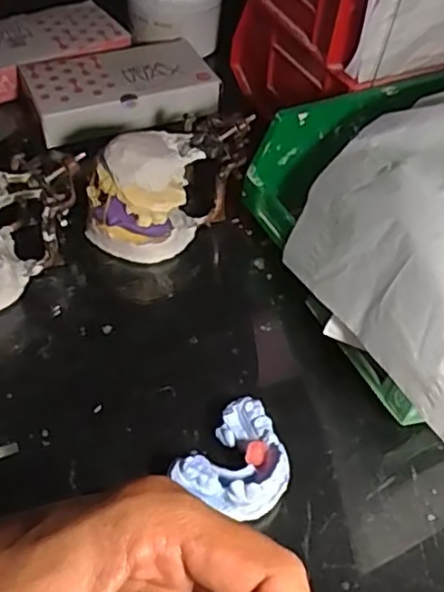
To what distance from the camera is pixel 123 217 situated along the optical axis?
0.431m

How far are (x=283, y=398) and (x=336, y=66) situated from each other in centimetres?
23.1

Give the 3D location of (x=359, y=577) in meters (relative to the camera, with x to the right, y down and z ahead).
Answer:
(0.068, 0.140, 0.313)

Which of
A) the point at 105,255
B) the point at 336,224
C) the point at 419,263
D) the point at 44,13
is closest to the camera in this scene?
the point at 419,263

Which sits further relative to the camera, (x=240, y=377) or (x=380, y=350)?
(x=240, y=377)

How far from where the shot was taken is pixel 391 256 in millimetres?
340

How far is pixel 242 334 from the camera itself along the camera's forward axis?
0.410 metres

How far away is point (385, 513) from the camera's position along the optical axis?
33.7cm

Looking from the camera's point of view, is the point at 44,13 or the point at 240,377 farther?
the point at 44,13

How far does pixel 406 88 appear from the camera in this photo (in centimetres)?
45.2

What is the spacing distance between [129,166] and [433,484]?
26.3 cm

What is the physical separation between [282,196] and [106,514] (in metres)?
0.323

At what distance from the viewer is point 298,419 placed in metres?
0.370

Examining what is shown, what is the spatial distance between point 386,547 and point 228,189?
258 mm

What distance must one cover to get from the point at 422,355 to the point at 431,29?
255 millimetres

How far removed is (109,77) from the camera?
0.545m

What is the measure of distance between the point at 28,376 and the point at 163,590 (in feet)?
0.736

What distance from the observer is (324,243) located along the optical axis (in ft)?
1.277

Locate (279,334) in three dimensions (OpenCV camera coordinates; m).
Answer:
(0.037, 0.025, 0.413)

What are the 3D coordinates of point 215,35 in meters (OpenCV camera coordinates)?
(-0.006, -0.247, 0.628)

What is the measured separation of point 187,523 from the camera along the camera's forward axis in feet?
0.595

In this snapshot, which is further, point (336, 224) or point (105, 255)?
point (105, 255)

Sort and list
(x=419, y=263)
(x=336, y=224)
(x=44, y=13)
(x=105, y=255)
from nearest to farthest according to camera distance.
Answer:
(x=419, y=263) → (x=336, y=224) → (x=105, y=255) → (x=44, y=13)
